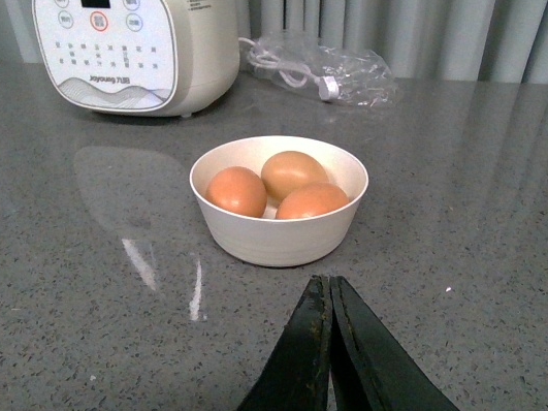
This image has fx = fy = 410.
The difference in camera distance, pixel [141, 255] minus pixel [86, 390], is 8.4 cm.
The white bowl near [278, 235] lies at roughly 23.8 cm from the camera.
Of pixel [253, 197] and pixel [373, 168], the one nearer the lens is pixel [253, 197].
